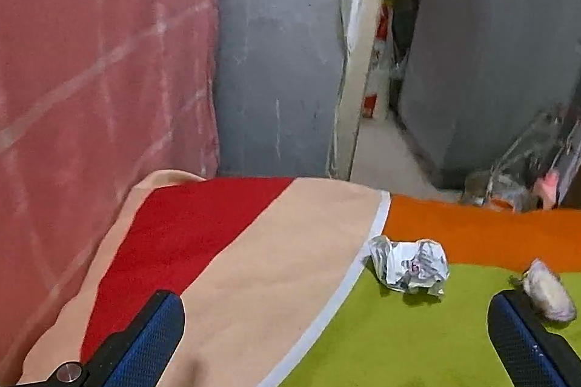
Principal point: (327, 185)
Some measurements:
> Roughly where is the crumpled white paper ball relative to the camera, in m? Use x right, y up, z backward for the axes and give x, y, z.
(0.044, -0.043, -0.202)
